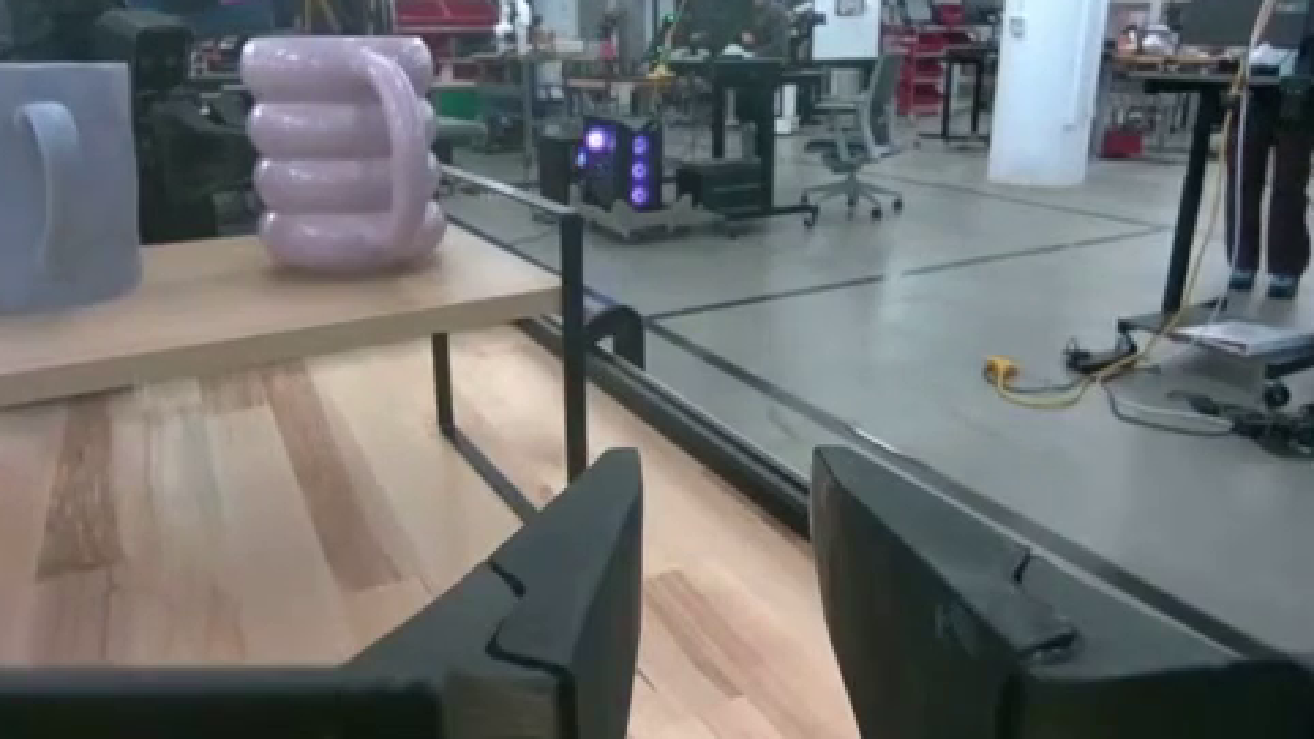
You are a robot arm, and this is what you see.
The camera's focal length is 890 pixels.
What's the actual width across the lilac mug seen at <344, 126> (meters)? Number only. 0.080
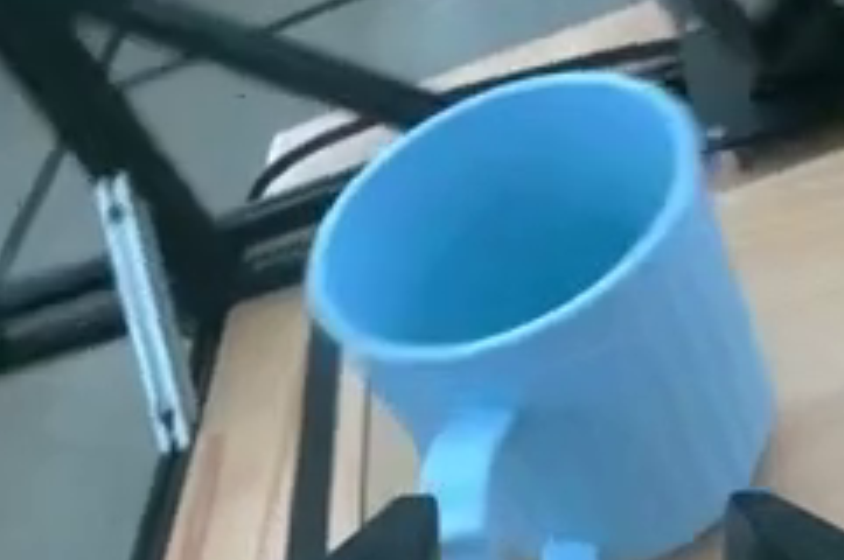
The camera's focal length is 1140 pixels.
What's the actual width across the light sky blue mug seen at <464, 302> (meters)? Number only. 0.073
